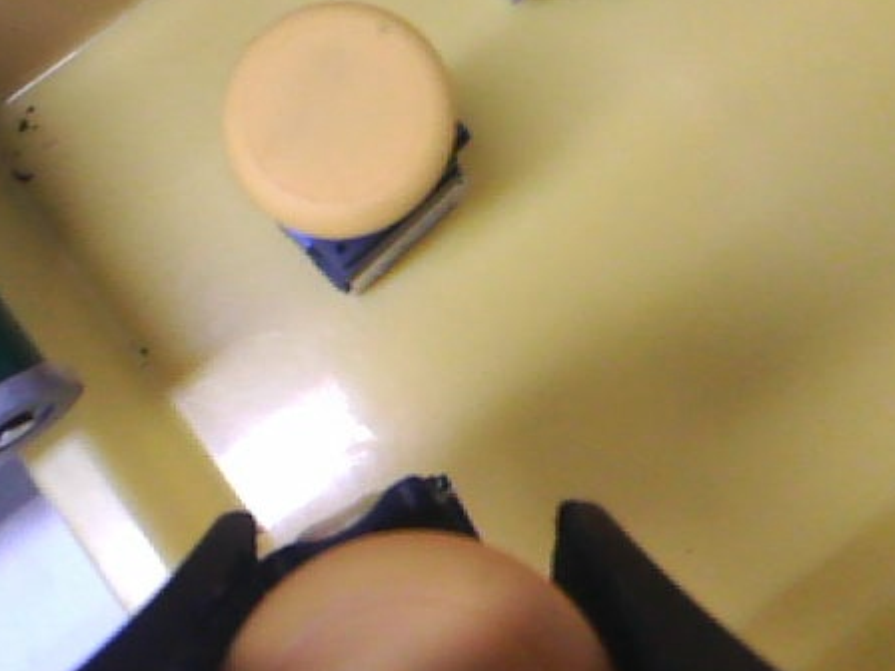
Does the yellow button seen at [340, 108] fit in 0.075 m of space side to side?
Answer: Yes
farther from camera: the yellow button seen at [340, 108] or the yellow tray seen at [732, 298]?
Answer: yellow tray
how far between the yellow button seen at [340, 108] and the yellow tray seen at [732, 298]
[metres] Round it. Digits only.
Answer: 0.12
